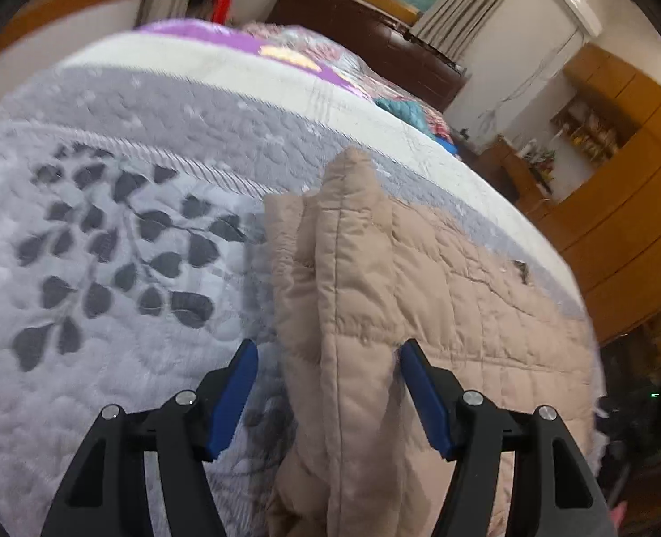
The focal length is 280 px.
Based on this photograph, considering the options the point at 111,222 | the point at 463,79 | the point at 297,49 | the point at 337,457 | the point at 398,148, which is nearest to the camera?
the point at 337,457

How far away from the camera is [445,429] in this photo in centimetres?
6.5

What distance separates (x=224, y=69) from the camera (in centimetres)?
28.1

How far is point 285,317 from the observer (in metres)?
0.118

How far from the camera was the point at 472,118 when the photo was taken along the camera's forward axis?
219.4cm

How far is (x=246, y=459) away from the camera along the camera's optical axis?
0.340 ft

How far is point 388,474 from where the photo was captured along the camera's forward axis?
3.28 inches

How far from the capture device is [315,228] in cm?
13.4

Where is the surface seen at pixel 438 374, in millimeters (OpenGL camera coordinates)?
(39, -38, -87)

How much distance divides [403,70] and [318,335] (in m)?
2.588

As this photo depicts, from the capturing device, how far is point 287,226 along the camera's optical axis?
14.8 centimetres

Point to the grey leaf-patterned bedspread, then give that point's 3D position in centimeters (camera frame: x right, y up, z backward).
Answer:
[104,251], at (-12.9, 1.1, -11.7)

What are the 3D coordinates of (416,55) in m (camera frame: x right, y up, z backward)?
(0.740, 1.859, -1.746)

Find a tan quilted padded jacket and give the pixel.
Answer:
(418,297)

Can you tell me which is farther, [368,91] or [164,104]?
[368,91]

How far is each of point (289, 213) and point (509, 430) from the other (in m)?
0.147

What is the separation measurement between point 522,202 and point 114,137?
257.6cm

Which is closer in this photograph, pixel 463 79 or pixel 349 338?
pixel 349 338

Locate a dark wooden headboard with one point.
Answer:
[373, 41]

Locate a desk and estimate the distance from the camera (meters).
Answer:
(517, 176), 1.989 meters

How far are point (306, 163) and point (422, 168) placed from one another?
20.7cm
